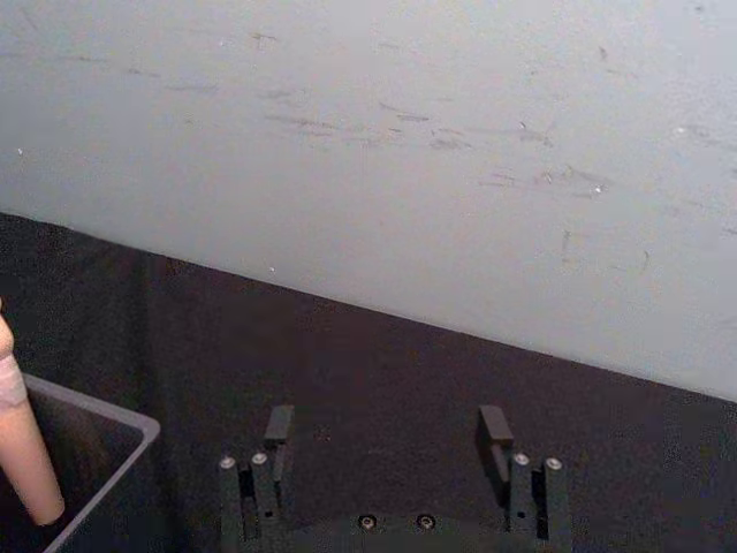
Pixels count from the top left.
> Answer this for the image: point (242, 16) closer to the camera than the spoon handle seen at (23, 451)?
no
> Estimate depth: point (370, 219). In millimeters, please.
It's 401 mm away.
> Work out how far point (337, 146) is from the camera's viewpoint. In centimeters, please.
Maybe 37.8 cm.
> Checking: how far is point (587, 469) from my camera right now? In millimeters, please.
It's about 306 mm away.
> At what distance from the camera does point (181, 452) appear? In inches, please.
Somewhere near 10.9 in.
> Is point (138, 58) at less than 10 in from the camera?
no
